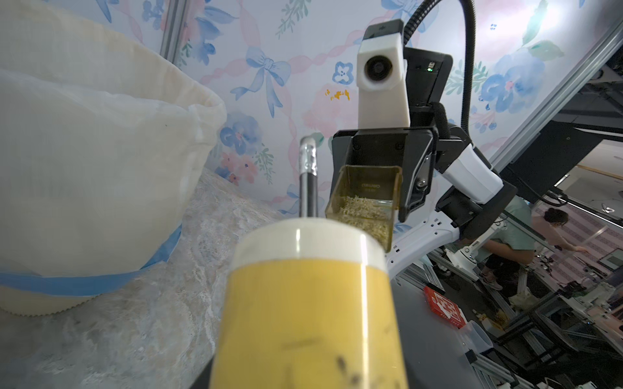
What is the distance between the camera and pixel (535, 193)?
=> 68.3 centimetres.
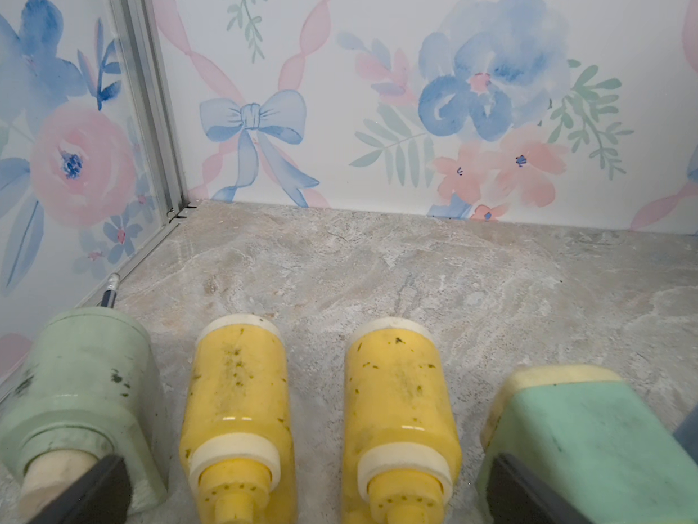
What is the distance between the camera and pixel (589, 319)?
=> 33.2 centimetres.
